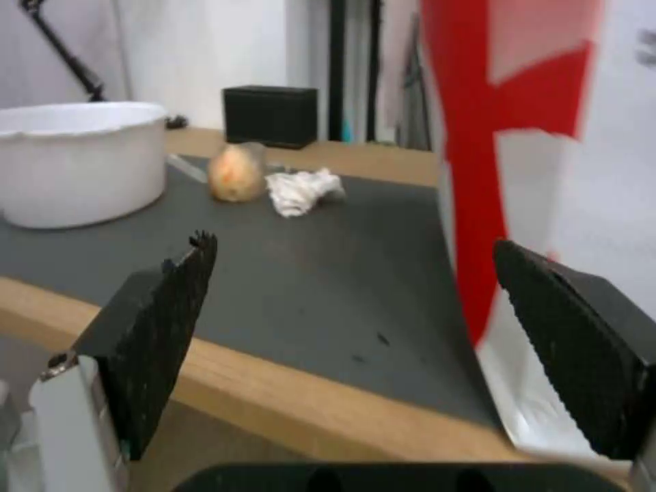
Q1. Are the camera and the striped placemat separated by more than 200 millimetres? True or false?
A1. striped placemat not visible

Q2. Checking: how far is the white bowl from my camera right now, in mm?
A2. 374

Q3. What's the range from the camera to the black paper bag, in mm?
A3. not in this picture

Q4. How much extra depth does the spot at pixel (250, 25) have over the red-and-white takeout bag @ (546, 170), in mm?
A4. 682

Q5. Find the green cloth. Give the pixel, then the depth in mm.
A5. no green cloth in view

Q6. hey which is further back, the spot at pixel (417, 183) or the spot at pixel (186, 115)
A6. spot at pixel (186, 115)

